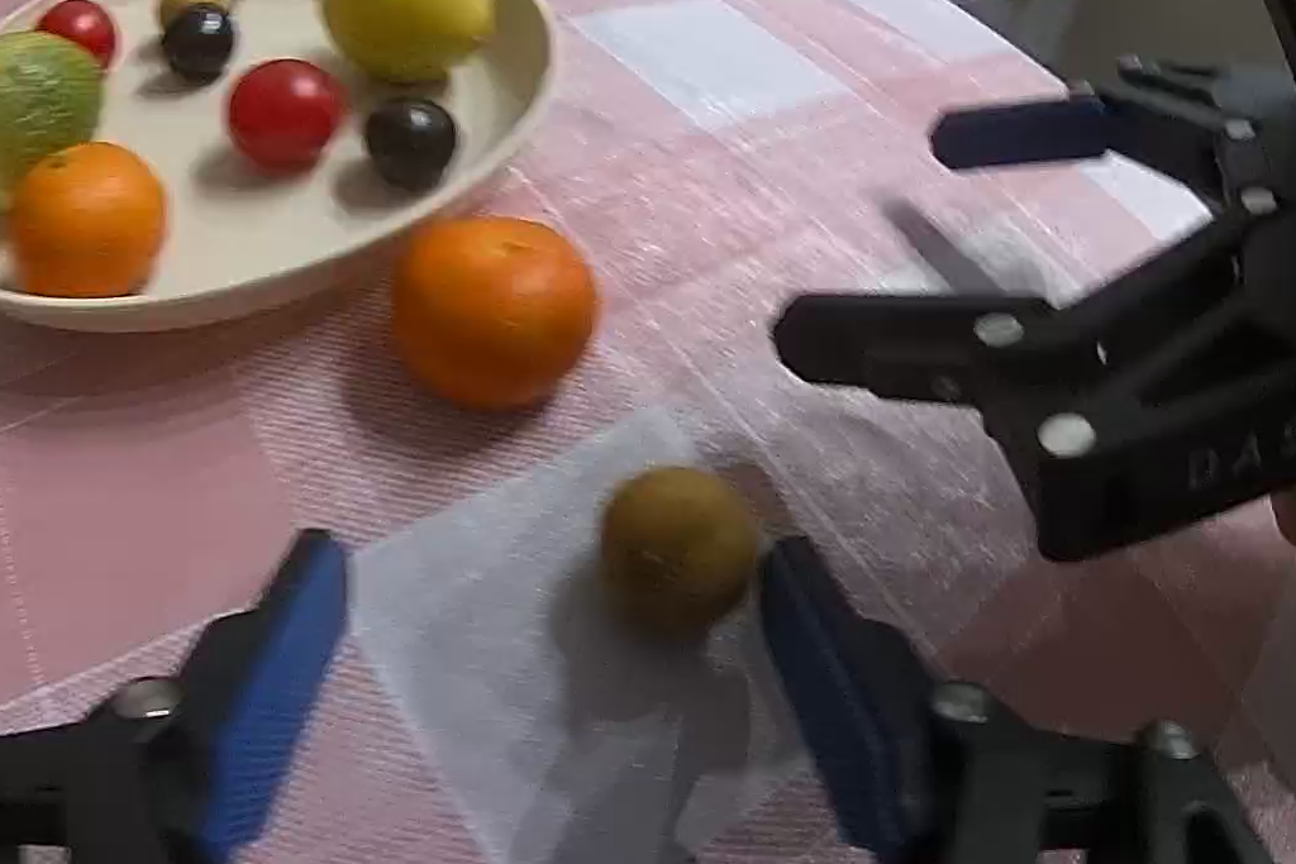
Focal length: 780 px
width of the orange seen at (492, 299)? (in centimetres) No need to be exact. 4 cm
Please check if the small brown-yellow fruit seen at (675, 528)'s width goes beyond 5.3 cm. no
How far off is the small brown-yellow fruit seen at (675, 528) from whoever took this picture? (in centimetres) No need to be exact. The camera is 12 cm from the small brown-yellow fruit seen at (675, 528).
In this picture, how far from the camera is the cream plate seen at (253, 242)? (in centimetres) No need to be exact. It's about 18 cm away.
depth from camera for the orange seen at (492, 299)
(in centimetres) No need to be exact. About 14 cm from the camera.
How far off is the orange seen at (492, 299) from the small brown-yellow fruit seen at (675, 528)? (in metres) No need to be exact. It comes to 0.05 m.
